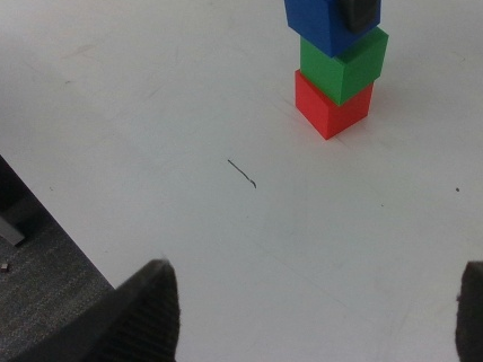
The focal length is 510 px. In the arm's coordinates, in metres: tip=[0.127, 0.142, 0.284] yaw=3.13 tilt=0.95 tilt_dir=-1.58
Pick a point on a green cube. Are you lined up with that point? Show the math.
Green cube: pixel (342, 73)
Where the gripper would land if lowered straight down: below the picture
Gap right in the picture ≈ 0.029 m
Gap up in the picture ≈ 0.234 m
Picture right, in the arm's axes = (cos(yaw), sin(yaw)) = (cos(3.13), sin(3.13)) = (-1.000, 0.012)
Picture up, in the arm's axes = (-sin(yaw), cos(yaw)) = (-0.012, -1.000)
Move = gap right * picture right + gap up * picture up = 0.029 * (-1.000, 0.012) + 0.234 * (-0.012, -1.000) = (-0.032, -0.234) m
New position = tip + move = (0.127, 0.142) + (-0.032, -0.234) = (0.095, -0.092) m
Length of the move = sqrt((-0.032)^2 + (-0.234)^2) = 0.236 m
Lined up (within 0.02 m)? 0.236 >= 0.02, so no
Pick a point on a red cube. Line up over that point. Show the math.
Red cube: pixel (330, 117)
Where the gripper would land if lowered straight down: below the picture
Gap right in the picture ≈ 0.024 m
Gap up in the picture ≈ 0.238 m
Picture right, in the arm's axes = (cos(yaw), sin(yaw)) = (cos(3.13), sin(3.13)) = (-1.000, 0.012)
Picture up, in the arm's axes = (-sin(yaw), cos(yaw)) = (-0.012, -1.000)
Move = gap right * picture right + gap up * picture up = 0.024 * (-1.000, 0.012) + 0.238 * (-0.012, -1.000) = (-0.027, -0.238) m
New position = tip + move = (0.127, 0.142) + (-0.027, -0.238) = (0.100, -0.096) m
Length of the move = sqrt((-0.027)^2 + (-0.238)^2) = 0.240 m
Already lined up (within 0.02 m)? 0.240 >= 0.02, so no
